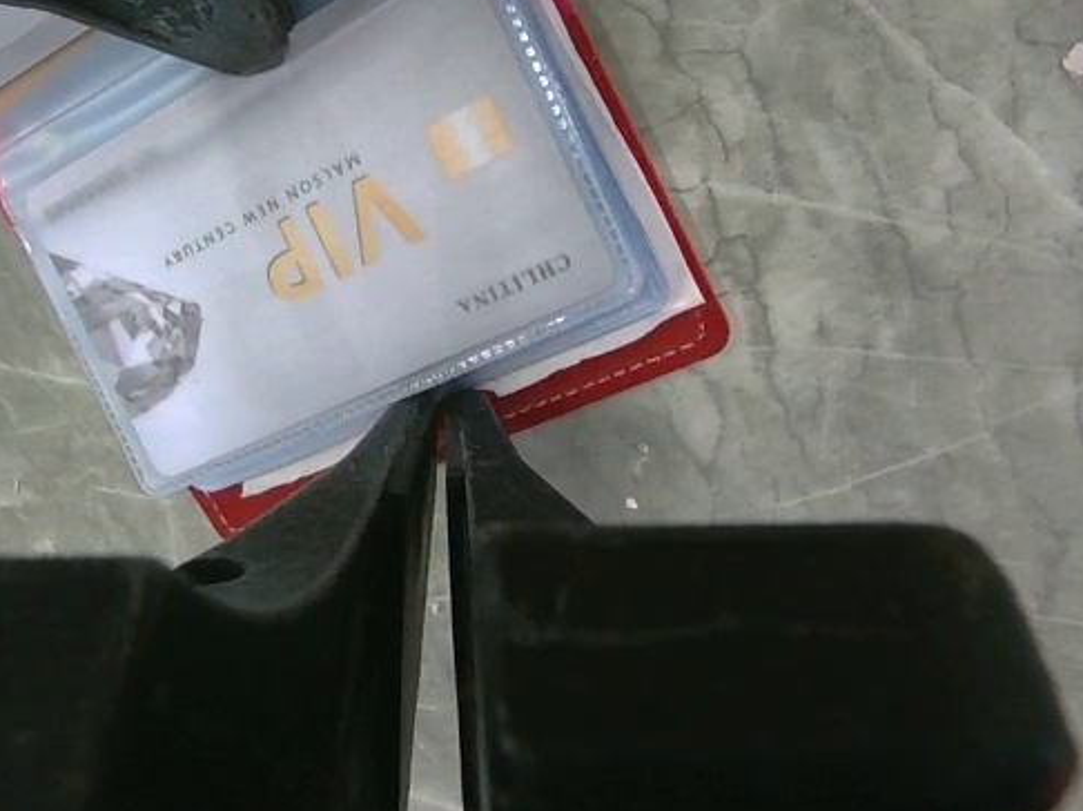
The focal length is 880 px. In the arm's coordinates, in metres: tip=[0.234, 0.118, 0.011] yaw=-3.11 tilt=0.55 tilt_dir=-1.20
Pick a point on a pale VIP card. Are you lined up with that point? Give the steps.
Pale VIP card: pixel (333, 223)
Where the gripper would land: (463, 384)
Error right in the picture: about -0.017 m
Error up in the picture: about 0.032 m
Picture right, in the arm's axes = (cos(yaw), sin(yaw)) = (cos(-3.11), sin(-3.11)) = (-1.000, -0.032)
Picture up, in the arm's axes = (-sin(yaw), cos(yaw)) = (0.032, -1.000)
Move = error right * picture right + error up * picture up = -0.017 * (-1.000, -0.032) + 0.032 * (0.032, -1.000) = (0.018, -0.031) m
New position = tip + move = (0.234, 0.118) + (0.018, -0.031) = (0.252, 0.087) m
Distance to move = sqrt(0.018^2 + (-0.031)^2) = 0.036 m
Lined up (within 0.02 m)? 0.036 >= 0.02, so no
